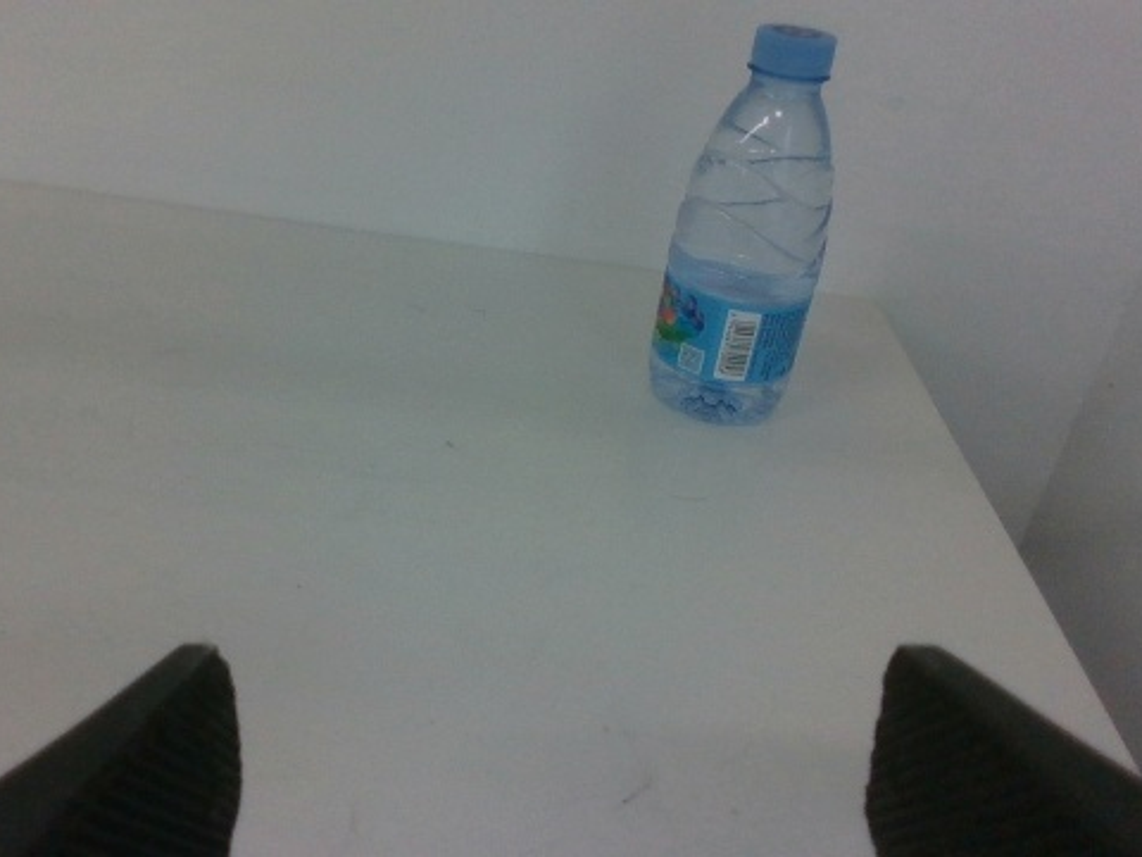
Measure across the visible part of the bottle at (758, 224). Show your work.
Real size ≈ 6.1 cm
Opposite edges: (683, 204), (823, 242)
Apparent size = √((823 − 683)² + (242 − 204)²) = 145 px
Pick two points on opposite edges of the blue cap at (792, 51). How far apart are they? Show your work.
Real size ≈ 2.9 cm
Opposite edges: (755, 45), (830, 58)
Apparent size = √((830 − 755)² + (58 − 45)²) = 76 px
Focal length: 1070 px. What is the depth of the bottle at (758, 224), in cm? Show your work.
Depth = focal length × real size ÷ apparent size = 1070 × 6.1 ÷ 145 = 45.0 cm
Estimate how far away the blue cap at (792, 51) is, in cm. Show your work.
Depth = focal length × real size ÷ apparent size = 1070 × 2.9 ÷ 76 = 40.8 cm
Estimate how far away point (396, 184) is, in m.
0.619
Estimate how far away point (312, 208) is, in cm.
62.7
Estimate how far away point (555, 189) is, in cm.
61.6
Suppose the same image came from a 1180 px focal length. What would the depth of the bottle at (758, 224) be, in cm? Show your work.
Depth = focal length × real size ÷ apparent size = 1180 × 6.1 ÷ 145 = 49.6 cm
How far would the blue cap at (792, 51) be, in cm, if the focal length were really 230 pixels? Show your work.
Depth = focal length × real size ÷ apparent size = 230 × 2.9 ÷ 76 = 8.8 cm
